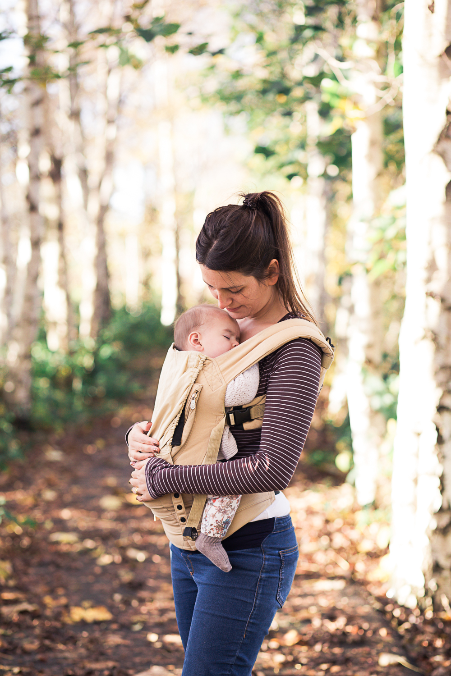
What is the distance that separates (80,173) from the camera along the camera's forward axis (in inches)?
414

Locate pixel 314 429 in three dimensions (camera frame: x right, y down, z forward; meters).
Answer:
(1.24, 1.28, 7.46)

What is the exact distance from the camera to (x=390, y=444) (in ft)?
14.3

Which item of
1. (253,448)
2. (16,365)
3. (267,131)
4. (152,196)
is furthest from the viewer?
(152,196)

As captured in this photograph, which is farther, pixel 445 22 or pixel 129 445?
pixel 445 22

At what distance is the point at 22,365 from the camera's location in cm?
668

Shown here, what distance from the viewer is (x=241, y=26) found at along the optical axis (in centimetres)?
831

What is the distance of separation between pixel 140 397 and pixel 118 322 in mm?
4369

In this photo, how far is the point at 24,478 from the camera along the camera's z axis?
18.8 ft

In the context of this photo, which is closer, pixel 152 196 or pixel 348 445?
pixel 348 445

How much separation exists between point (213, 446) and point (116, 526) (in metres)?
3.79

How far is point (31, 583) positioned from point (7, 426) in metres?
2.84

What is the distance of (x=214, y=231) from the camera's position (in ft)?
5.02

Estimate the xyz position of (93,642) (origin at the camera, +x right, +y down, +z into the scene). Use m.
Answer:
(-0.75, 1.73, 3.02)

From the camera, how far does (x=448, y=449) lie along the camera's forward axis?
2.92m

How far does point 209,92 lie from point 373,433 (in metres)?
6.55

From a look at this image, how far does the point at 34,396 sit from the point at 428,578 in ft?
19.1

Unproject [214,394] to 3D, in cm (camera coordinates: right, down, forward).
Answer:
(-3, 16, 148)

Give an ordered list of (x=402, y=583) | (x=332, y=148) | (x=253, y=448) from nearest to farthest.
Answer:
1. (x=253, y=448)
2. (x=402, y=583)
3. (x=332, y=148)

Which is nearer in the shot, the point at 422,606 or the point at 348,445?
the point at 422,606

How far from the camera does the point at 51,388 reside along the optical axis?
809 centimetres

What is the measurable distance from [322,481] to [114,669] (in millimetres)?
3577

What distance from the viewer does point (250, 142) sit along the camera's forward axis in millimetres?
12273
